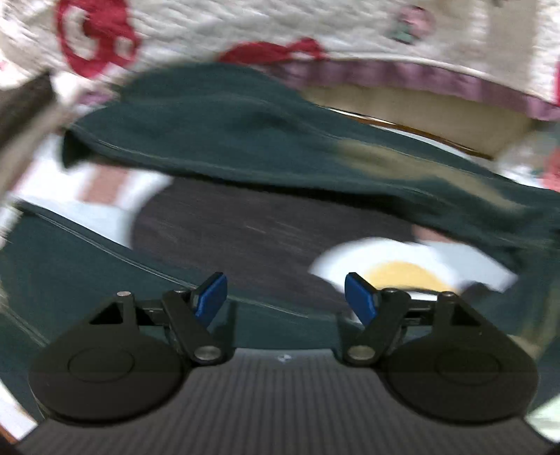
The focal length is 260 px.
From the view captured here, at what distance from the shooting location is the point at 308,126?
0.343m

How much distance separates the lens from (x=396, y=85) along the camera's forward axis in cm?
34.6

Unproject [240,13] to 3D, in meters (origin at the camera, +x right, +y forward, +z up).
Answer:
(-0.059, 0.283, 0.288)

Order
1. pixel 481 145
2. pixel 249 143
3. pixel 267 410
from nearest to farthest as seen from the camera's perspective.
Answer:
1. pixel 267 410
2. pixel 249 143
3. pixel 481 145

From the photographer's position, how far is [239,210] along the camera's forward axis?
27.3 cm

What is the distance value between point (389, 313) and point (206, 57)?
411 millimetres

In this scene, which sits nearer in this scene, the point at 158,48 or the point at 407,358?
the point at 407,358

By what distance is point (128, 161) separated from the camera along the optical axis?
28.9 cm

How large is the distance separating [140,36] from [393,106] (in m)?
0.435

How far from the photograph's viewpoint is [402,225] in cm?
28.7

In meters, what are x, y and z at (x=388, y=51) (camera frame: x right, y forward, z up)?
(0.158, 0.308, 0.247)

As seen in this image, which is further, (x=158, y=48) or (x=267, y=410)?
(x=158, y=48)

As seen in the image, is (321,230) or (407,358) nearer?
(407,358)

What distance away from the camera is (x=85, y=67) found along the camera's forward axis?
1.071 feet

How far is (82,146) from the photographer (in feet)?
0.959

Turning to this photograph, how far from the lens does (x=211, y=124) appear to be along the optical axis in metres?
0.326

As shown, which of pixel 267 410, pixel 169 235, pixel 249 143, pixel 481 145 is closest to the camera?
pixel 267 410

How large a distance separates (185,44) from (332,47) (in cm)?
22.2

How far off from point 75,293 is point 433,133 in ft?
1.886

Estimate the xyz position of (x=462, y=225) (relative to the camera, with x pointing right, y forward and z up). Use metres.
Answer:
(0.234, 0.282, -0.010)

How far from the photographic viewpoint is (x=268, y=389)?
4.8 cm

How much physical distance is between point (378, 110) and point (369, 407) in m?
0.441

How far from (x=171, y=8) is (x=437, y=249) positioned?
19.49 inches
